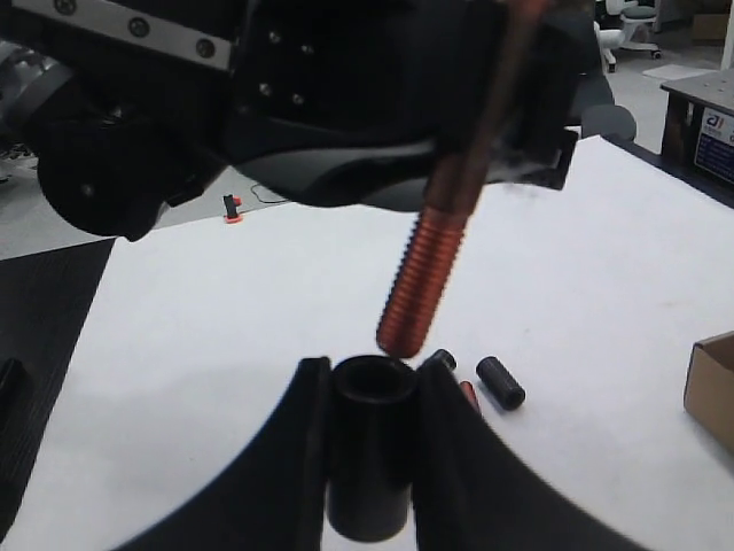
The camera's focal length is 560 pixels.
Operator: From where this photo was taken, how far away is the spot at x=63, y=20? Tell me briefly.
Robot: 12.1 cm, roughly.
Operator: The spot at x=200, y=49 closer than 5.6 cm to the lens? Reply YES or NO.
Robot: NO.
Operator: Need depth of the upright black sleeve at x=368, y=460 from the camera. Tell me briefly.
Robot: Estimated at 10.6 cm.
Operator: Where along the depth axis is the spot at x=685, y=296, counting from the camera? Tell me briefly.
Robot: The camera is 43.2 cm from the spot at x=685, y=296.
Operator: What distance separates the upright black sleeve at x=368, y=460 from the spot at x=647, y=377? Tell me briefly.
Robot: My estimate is 32.0 cm.
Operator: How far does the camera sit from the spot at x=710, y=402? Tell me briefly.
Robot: Estimated at 31.6 cm.
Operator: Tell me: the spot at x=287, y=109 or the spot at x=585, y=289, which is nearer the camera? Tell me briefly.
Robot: It looks like the spot at x=287, y=109 is nearer.
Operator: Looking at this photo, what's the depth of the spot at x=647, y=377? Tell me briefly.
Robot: It's about 36.8 cm away.
